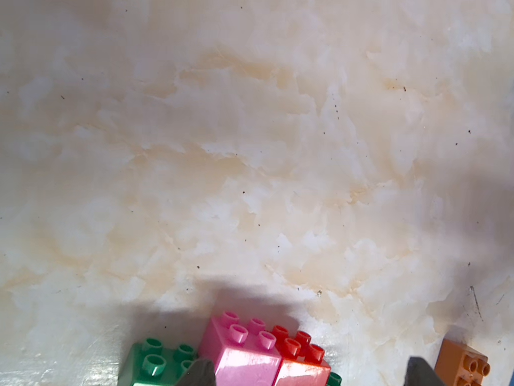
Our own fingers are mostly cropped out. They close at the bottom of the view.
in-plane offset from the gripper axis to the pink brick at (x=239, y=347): 3 centimeters to the left; 4 centimeters down
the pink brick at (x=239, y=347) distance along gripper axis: 5 centimeters
